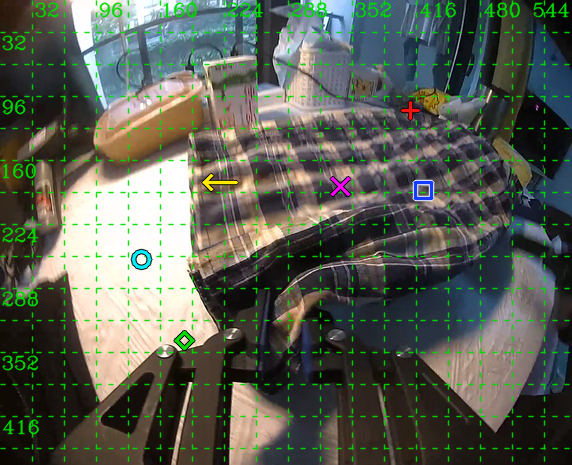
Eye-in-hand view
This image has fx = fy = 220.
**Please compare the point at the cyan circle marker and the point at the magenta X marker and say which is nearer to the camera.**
The point at the cyan circle marker.

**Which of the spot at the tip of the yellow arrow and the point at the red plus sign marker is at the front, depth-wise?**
The spot at the tip of the yellow arrow.

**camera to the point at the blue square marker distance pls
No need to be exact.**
About 19 centimetres.

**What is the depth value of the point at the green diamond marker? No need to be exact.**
About 12 centimetres.

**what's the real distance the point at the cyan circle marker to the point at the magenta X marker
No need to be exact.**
About 18 centimetres.

